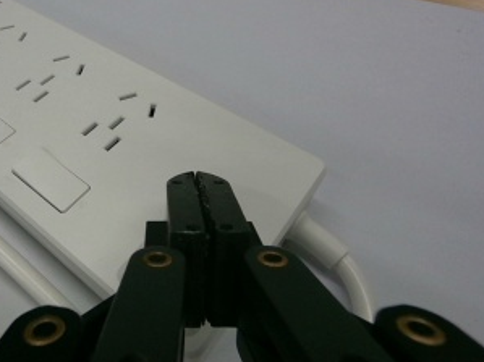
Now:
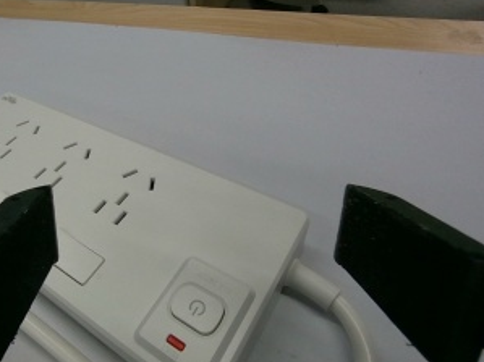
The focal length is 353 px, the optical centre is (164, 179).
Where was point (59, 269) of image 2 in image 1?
[36, 192]
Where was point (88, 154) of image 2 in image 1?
[81, 70]
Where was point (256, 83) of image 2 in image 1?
[276, 21]
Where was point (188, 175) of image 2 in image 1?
[194, 106]
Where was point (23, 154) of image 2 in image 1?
[4, 61]
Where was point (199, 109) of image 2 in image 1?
[210, 41]
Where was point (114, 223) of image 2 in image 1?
[104, 149]
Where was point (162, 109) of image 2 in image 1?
[169, 35]
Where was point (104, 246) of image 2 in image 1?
[91, 172]
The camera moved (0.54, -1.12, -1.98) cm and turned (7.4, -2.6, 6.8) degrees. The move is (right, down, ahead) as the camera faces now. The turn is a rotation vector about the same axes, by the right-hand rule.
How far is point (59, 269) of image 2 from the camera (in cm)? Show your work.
In image 1: (36, 192)
Lens distortion: small
Without the rotation = (36, 192) rotated by (-7.4, 2.6, -6.8) degrees = (57, 252)
Shift in y = 252 - 269 = -17 px
Pixels from centre = 252 - 179 = 73 px
Depth = (focal length * move down - pixels from centre * move ahead) / shift = (353 * (-1.12) - 73 * (-1.98)) / (-17) = (-395.36 - (-144.54)) / (-17) = -250.82 / (-17) = 14.8 cm
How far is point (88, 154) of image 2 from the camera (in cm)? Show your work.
In image 1: (81, 70)
Lens distortion: small
Without the rotation = (81, 70) rotated by (-7.4, 2.6, -6.8) degrees = (91, 128)
Shift in y = 128 - 154 = -26 px
Pixels from centre = 128 - 179 = -51 px
Depth = (focal length * move down - pixels from centre * move ahead) / shift = (353 * (-1.12) - (-51) * (-1.98)) / (-26) = (-395.36 - 100.98) / (-26) = -496.34 / (-26) = 19.1 cm
